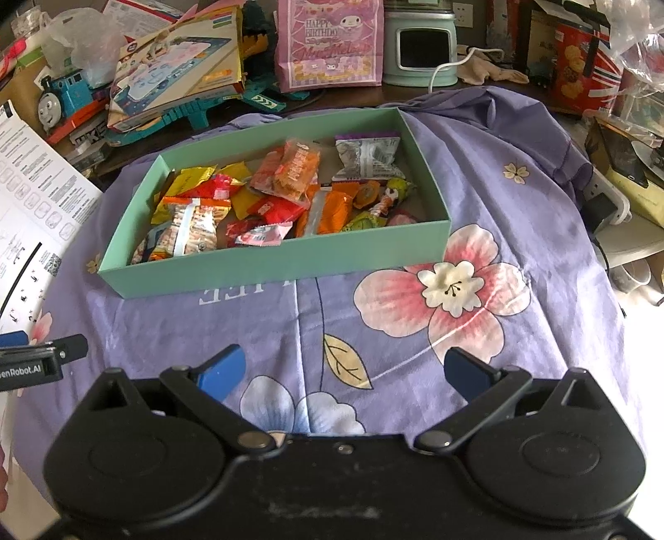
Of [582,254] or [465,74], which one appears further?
[465,74]

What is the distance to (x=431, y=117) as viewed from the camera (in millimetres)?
475

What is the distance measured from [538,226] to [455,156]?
0.16 metres

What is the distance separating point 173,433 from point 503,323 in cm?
27.2

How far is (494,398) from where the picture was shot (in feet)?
0.22

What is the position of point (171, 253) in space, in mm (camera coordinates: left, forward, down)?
(187, 295, -23)

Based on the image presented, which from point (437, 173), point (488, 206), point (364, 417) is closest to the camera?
point (364, 417)

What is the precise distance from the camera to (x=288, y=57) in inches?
18.28

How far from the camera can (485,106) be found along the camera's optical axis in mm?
443

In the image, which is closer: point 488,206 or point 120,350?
point 120,350

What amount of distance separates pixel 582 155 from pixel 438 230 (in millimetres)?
327

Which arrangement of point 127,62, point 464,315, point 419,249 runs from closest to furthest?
point 464,315 < point 419,249 < point 127,62

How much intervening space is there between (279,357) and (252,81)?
1.896 ft

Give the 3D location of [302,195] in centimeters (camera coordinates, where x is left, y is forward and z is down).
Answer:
(4.8, 34.6, -9.1)

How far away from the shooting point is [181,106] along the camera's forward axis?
0.50 m

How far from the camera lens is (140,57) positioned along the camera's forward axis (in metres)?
0.45

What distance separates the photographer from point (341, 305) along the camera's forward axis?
0.29 metres

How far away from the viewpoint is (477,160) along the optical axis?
38.7 cm

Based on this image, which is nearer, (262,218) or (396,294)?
(396,294)

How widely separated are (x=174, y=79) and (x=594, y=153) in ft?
2.81

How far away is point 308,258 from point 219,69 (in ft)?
1.56

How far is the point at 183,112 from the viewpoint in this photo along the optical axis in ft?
1.67

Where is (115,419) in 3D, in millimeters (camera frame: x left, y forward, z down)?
(53, 50, 33)
